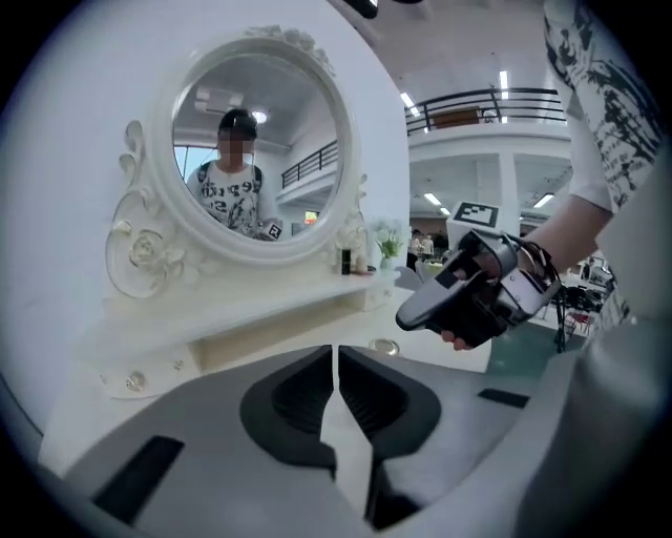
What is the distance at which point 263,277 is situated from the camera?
1.092ft

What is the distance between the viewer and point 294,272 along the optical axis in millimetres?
387

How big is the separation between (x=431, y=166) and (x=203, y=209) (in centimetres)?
346.2

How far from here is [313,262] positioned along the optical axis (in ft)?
1.380

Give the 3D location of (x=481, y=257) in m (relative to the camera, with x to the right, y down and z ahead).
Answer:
(0.160, -0.013, 0.138)

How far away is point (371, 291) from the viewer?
1.399ft

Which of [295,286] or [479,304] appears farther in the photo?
[295,286]

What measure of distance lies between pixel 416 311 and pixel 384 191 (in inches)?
26.00

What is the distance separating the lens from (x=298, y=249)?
0.369m

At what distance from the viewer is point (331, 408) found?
164 millimetres

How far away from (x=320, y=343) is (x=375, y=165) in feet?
2.140

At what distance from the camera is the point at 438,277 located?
0.473 ft

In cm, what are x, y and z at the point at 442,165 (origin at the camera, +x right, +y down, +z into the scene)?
(191.4, -187.3, 223.4)

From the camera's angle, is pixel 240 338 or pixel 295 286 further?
pixel 295 286

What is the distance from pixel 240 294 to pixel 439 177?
4033 millimetres

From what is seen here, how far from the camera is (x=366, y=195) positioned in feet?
1.742

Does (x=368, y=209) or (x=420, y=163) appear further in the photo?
(x=420, y=163)

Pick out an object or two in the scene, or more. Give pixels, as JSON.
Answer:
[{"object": "bottle", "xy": [385, 345]}]
